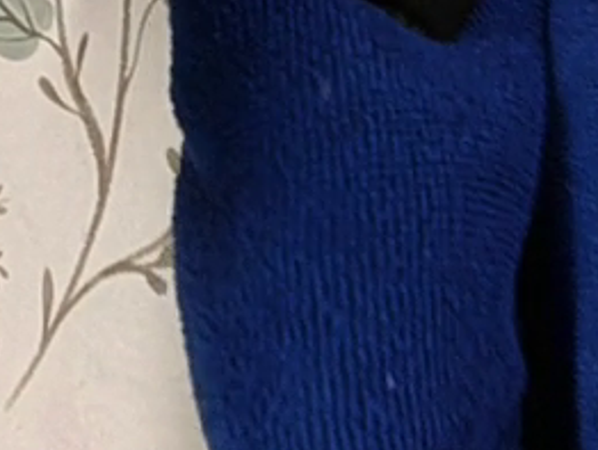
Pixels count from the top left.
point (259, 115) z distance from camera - 8.2 centimetres
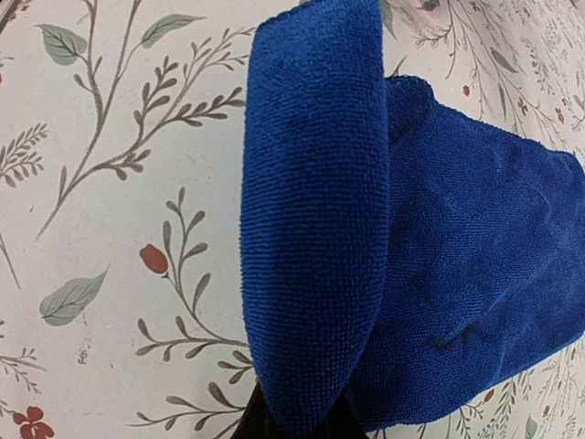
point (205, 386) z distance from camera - 9.3 centimetres
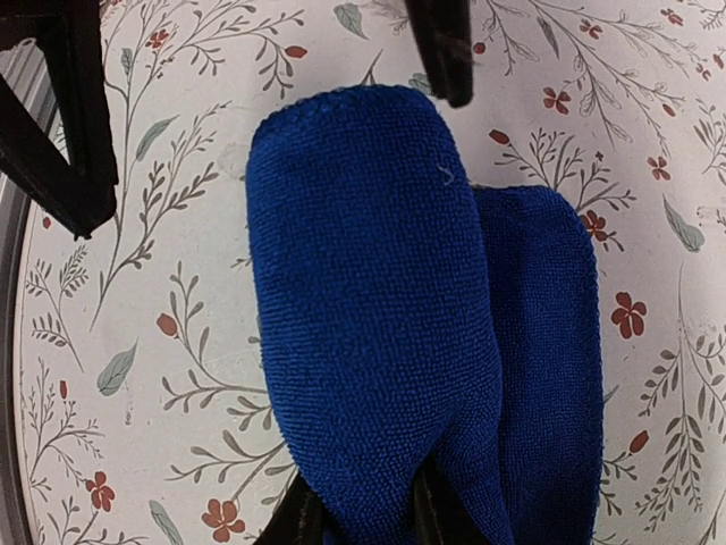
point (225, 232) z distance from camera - 14.2 centimetres
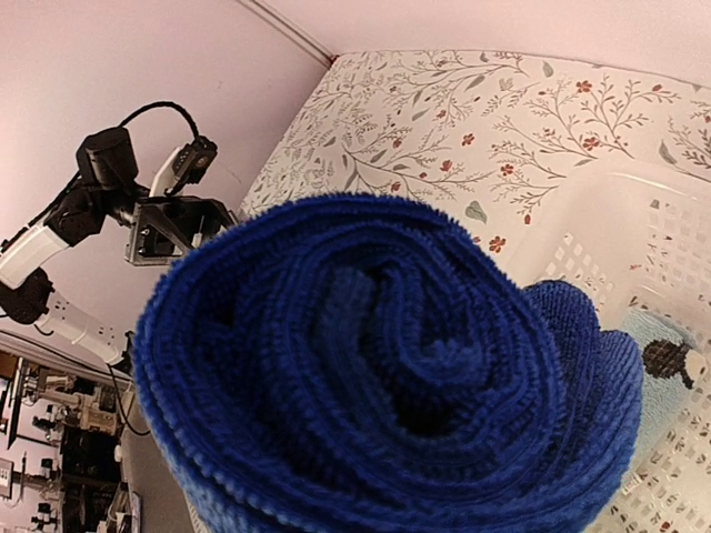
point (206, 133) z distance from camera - 78.2 centimetres
